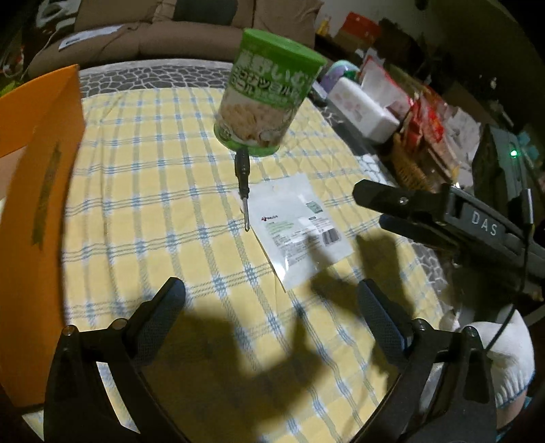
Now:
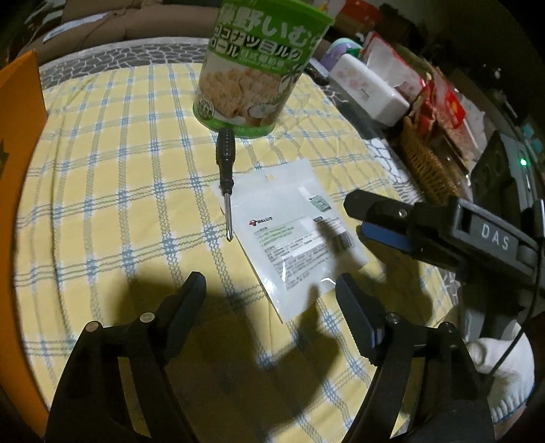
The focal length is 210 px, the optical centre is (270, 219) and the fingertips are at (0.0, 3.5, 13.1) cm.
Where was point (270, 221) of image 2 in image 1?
[276, 218]
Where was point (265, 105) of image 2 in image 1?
[273, 131]
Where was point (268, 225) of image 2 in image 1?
[274, 221]
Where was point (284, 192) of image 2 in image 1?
[287, 198]
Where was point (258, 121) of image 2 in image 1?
[266, 143]
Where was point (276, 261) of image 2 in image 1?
[280, 246]
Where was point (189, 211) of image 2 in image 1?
[216, 209]
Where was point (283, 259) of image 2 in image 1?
[286, 244]
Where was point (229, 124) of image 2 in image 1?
[244, 145]
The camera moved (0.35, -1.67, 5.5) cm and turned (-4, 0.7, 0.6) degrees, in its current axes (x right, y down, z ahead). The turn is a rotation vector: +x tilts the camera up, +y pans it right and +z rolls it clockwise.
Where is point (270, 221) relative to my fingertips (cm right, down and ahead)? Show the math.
Same point in image 1: (276, 218)
Lens distortion: small
Corrected for the turn = (276, 218) rotated by (4, -0.7, -0.6) degrees = (273, 203)
Shift in y = 203 - 221 = -18 px
Pixels from centre = 203 - 219 = -16 px
Depth = (focal length * move down - pixels from centre * move ahead) / shift = (210 * (-1.67) - (-16) * 5.5) / (-18) = (-350.7 - (-88)) / (-18) = -262.7 / (-18) = 14.6 cm
Right of the camera = (x - centre x) * depth / focal length = (270 - 270) * 14.6 / 210 = 0.0 cm
Down from the camera = (y - centre y) * depth / focal length = (221 - 219) * 14.6 / 210 = 0.1 cm
From the fingertips = (right, down, depth) - fingertips = (0.0, 0.1, 14.6) - (0.0, 3.5, 13.1) = (0.0, -3.4, 1.5) cm
If I closed now, would that point be between the fingertips? no
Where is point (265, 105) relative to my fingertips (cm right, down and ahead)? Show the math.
Same point in image 1: (273, 131)
Lens distortion: too large to triangulate
Depth ~ 17.1 cm
Right of the camera ~ -0.4 cm
Down from the camera ~ -10.3 cm
From the fingertips = (right, down, depth) - fingertips = (-0.4, -10.3, 17.1) - (0.0, 3.5, 13.1) = (-0.4, -13.8, 4.0) cm
If I closed now, would that point be between the fingertips? no
